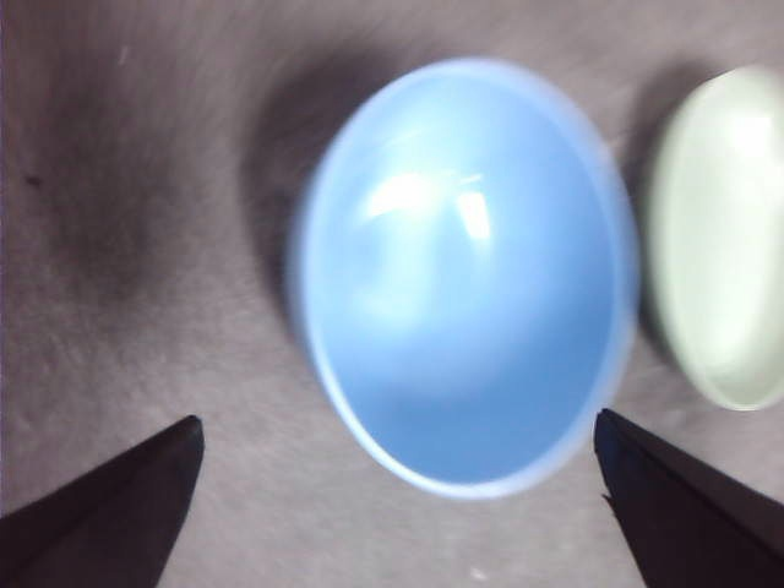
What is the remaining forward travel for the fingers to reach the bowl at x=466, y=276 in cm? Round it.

12

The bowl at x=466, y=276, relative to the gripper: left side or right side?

right

